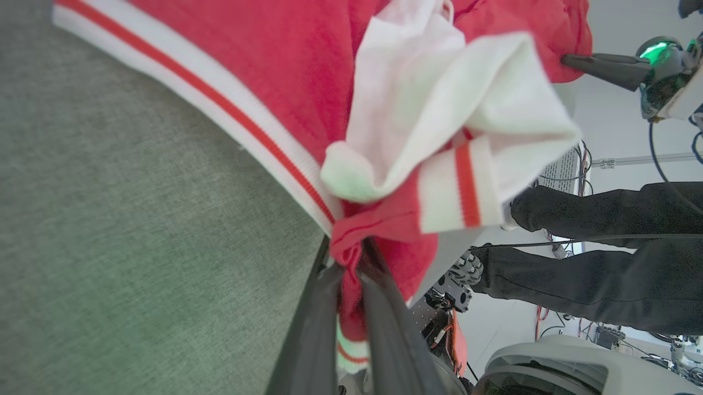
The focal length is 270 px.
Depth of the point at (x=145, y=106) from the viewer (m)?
Along the camera's viewing axis, the point at (x=145, y=106) is 0.095 m out.
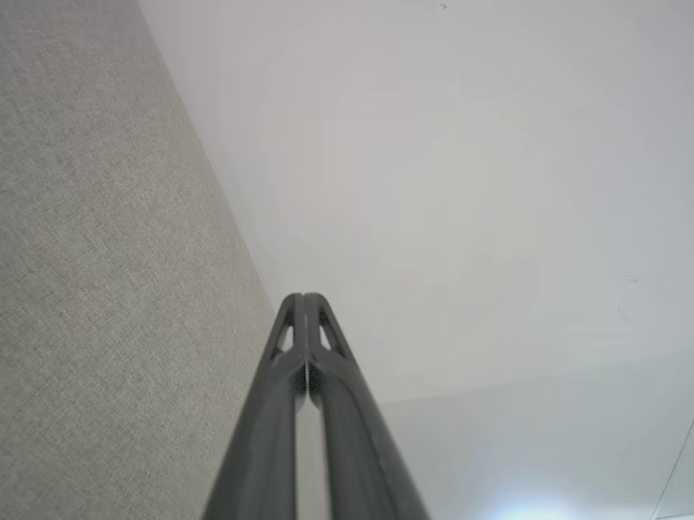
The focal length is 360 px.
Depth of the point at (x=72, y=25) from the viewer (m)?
Along the camera's viewing axis, the point at (x=72, y=25) is 0.220 m out.
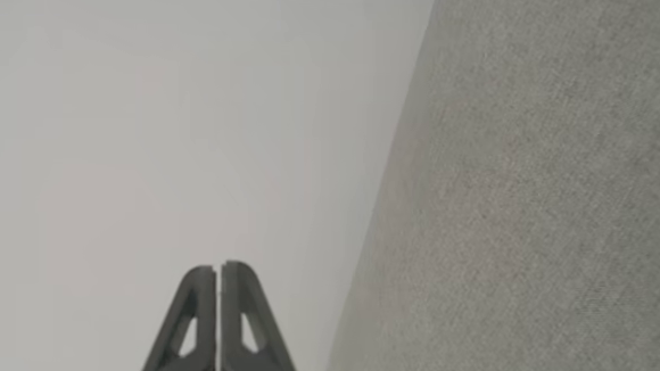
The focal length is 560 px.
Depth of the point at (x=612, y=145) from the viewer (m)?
Along the camera's viewing axis, the point at (x=612, y=145) is 0.215 m out.
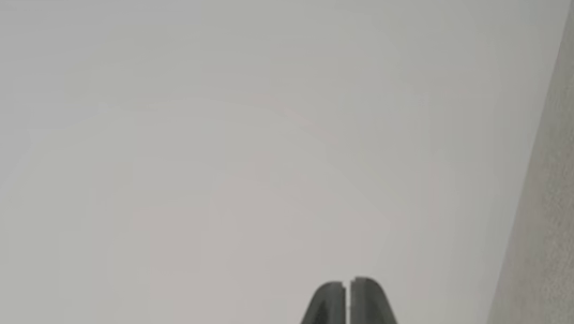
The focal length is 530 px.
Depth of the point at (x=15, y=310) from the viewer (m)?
Along the camera's viewing axis, the point at (x=15, y=310) is 0.587 m out.
